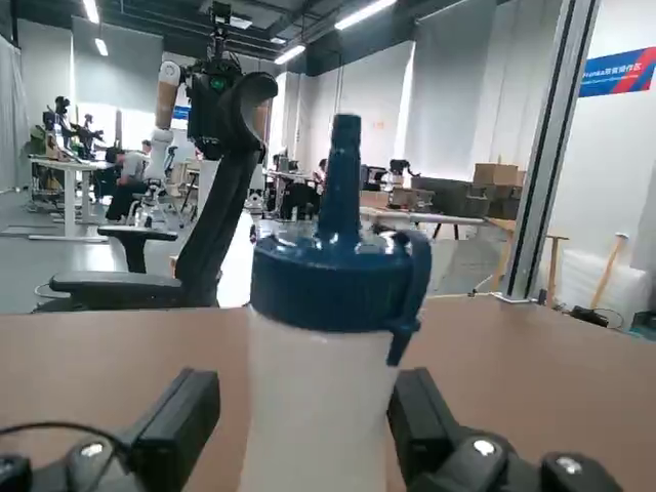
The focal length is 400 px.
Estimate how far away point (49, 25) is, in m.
5.435
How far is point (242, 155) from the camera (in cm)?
96.5
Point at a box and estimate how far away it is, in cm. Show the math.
Position in the image: (502, 174)
Edges: (475, 173), (517, 175)
Apparent size = √((517 − 475)² + (175 − 173)²) = 42 px
Physical size ≈ 28.7 cm
Depth = focal length × physical size / apparent size = 400 × 28.7 / 42 = 273.3 cm
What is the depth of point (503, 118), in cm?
416.3
